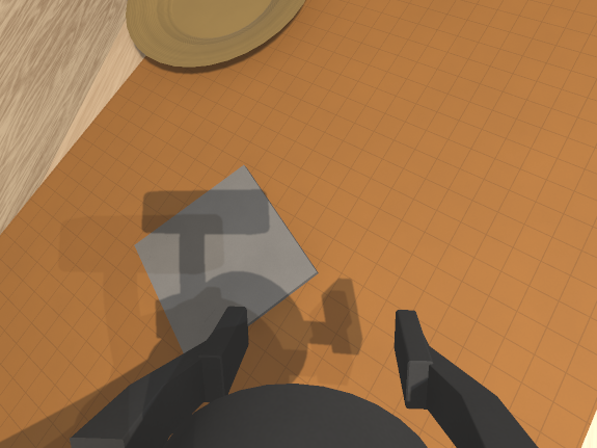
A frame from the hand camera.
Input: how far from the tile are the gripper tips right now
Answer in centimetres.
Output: About 11.2 centimeters.
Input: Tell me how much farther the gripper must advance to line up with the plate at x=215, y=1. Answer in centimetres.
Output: About 22.0 centimeters.
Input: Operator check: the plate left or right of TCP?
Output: Left.
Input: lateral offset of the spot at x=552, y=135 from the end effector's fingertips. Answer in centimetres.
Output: Right by 13.6 centimeters.
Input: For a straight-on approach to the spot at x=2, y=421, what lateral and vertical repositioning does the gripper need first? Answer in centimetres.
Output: Left by 20.9 centimeters, then down by 10.9 centimeters.
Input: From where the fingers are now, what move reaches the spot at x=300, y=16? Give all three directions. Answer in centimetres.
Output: Left by 2.9 centimeters, then up by 15.9 centimeters, then forward by 19.7 centimeters.
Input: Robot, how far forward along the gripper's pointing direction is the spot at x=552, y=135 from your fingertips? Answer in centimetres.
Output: About 10.3 centimeters.
